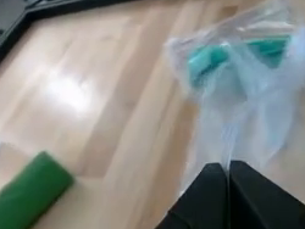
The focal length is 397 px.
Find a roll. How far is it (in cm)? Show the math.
Pixel: (20, 201)
Endpoints: (0, 190), (34, 224)
Size in the image = sqrt((34 - 0)^2 + (224 - 190)^2) = 48 px
Actual size: about 4.6 cm
Distance = focal length * actual size / size in the image = 397 * 4.6 / 48 = 38.0 cm
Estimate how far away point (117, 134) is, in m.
0.421
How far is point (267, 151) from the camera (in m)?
0.335
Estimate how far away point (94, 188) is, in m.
0.382
